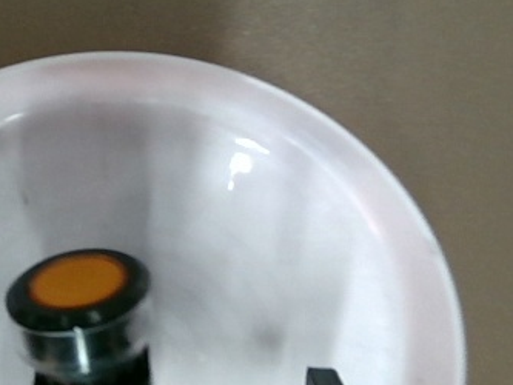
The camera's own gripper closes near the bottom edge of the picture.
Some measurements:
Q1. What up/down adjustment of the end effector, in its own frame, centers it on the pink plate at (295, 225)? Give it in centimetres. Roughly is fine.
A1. Up by 4 cm.

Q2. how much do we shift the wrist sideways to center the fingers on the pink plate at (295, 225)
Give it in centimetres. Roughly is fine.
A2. Right by 4 cm.

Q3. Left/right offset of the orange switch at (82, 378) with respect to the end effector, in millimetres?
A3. Left by 11 mm.

